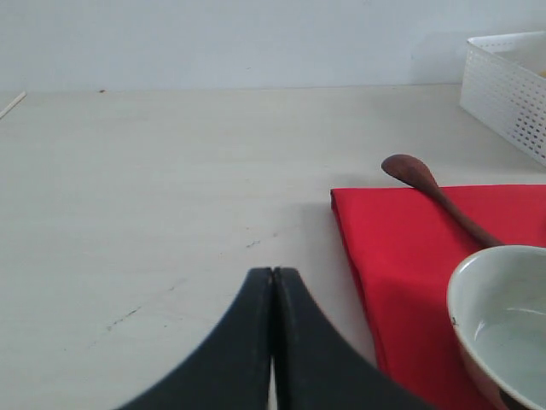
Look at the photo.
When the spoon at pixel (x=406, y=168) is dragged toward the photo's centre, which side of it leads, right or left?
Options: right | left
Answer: left
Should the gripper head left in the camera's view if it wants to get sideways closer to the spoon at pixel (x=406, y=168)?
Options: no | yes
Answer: no
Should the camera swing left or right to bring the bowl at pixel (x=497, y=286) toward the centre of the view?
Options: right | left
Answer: right
